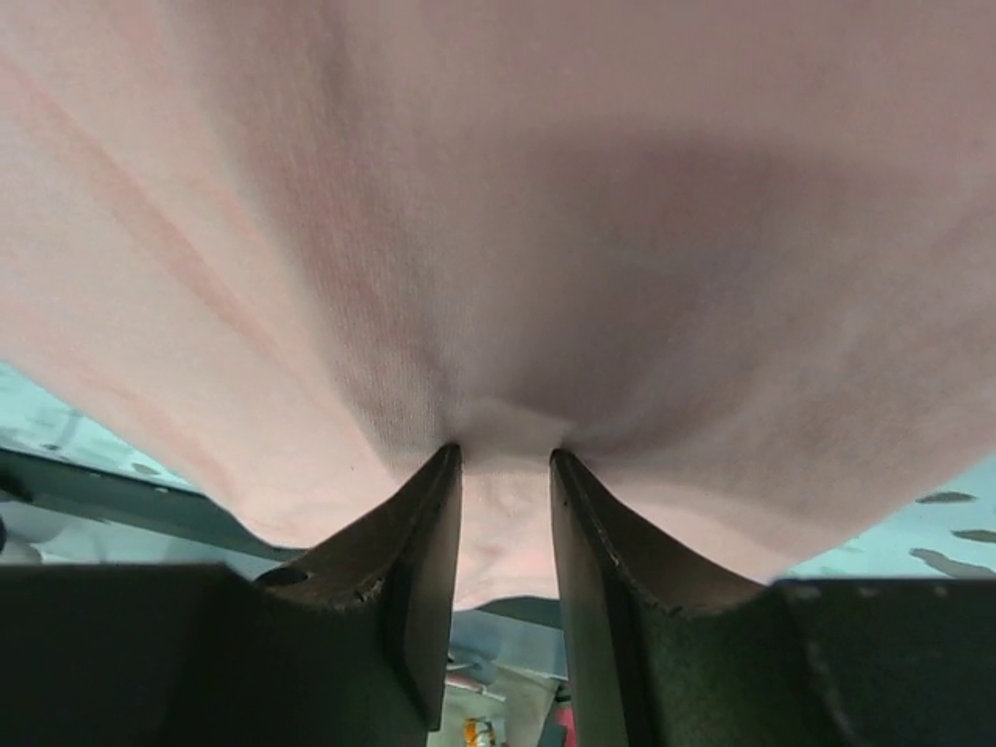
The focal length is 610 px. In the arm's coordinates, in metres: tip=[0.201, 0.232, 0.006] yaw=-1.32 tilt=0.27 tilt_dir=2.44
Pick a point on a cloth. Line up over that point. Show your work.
Cloth: pixel (327, 240)
Where the gripper would land: (505, 452)
Gap right in the picture ≈ -0.033 m
Gap up in the picture ≈ 0.060 m
Picture right, in the arm's axes = (cos(yaw), sin(yaw)) = (cos(-1.32), sin(-1.32)) = (0.248, -0.969)
Picture up, in the arm's axes = (-sin(yaw), cos(yaw)) = (0.969, 0.248)
Move = gap right * picture right + gap up * picture up = -0.033 * (0.248, -0.969) + 0.060 * (0.969, 0.248) = (0.050, 0.047) m
Goal = tip + move = (0.201, 0.232) + (0.050, 0.047) = (0.251, 0.279) m
Length of the move = sqrt(0.050^2 + 0.047^2) = 0.069 m
Lined up already (within 0.02 m)? 0.069 >= 0.02, so no
